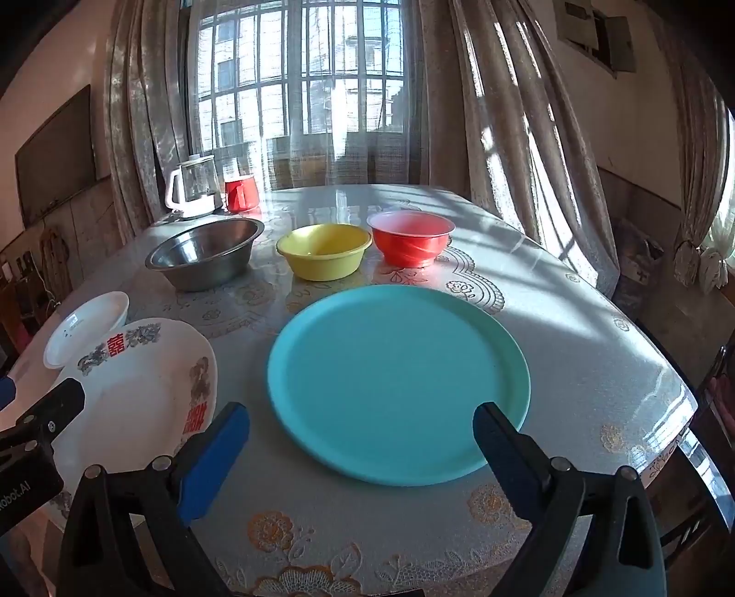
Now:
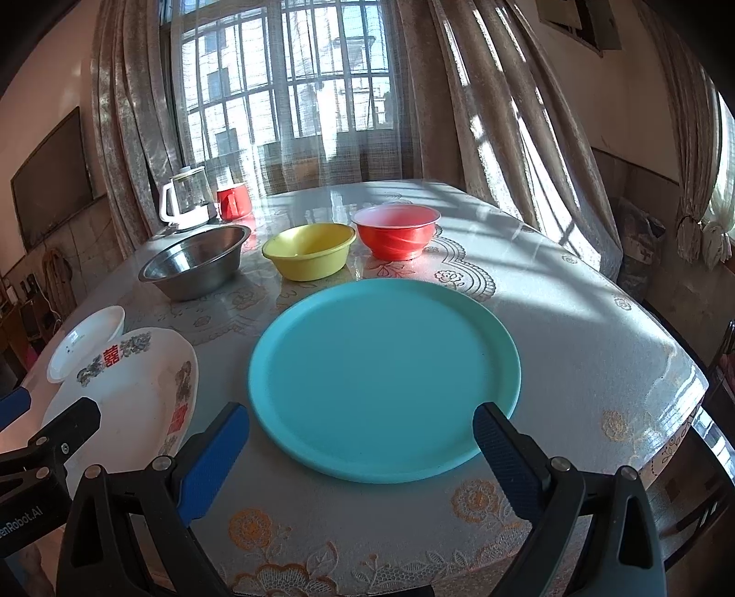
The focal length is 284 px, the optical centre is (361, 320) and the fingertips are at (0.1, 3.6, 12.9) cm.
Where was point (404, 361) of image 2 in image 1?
[421, 368]
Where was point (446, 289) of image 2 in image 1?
[458, 300]
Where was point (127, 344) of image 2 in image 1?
[133, 333]
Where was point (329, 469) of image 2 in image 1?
[350, 471]
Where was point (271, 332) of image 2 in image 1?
[288, 331]
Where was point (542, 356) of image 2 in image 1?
[548, 371]
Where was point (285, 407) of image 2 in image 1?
[303, 408]
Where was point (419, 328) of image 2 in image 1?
[434, 337]
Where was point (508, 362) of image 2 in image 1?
[518, 375]
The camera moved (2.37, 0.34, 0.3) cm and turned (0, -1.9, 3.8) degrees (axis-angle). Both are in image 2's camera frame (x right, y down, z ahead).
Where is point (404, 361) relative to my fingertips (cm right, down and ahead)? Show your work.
In image 1: (421, 368)
Lens distortion: small
Without the rotation = (421, 368) rotated by (0, 1.9, -3.8) degrees = (434, 364)
Shift in x = 434 - 404 = 30 px
Pixels from centre = 434 - 361 = 73 px
Depth = (focal length · move right - pixels from centre · move ahead) / shift = (284 · 2.37 - 73 · 0.3) / 30 = (673.08 - 21.9) / 30 = 651.18 / 30 = 21.7 cm
Right of the camera = (x - centre x) · depth / focal length = (404 - 361) · 21.7 / 284 = 3.3 cm
Down from the camera = (y - centre y) · depth / focal length = (361 - 320) · 21.7 / 284 = 3.1 cm
Offset = (right, down, depth) - fingertips = (3.3, 3.1, 21.7) - (0.1, 3.6, 12.9) = (3.2, -0.5, 8.8) cm
Would the fingertips close on that exact spot? no
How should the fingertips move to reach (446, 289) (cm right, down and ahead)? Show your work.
In image 1: (458, 300)
Lens distortion: too large to triangulate
Depth by eye ≈ 26.8 cm
Right of the camera ≈ 8.3 cm
Down from the camera ≈ -3.1 cm
Offset = (right, down, depth) - fingertips = (8.3, -3.1, 26.8) - (0.1, 3.6, 12.9) = (8.2, -6.7, 13.9) cm
Would the fingertips close on that exact spot? no
